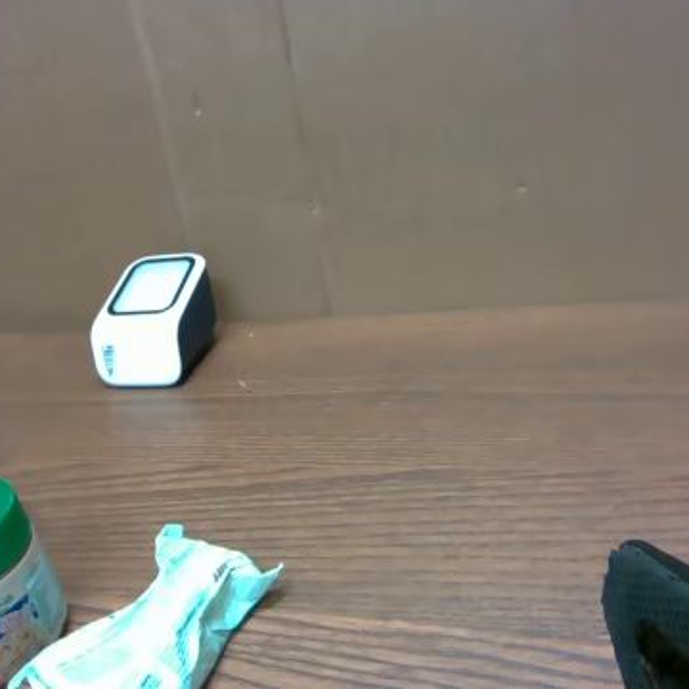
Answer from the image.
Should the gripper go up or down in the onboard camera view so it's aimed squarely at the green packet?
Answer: down
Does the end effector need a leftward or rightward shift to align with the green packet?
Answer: left
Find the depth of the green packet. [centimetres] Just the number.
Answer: 27.6
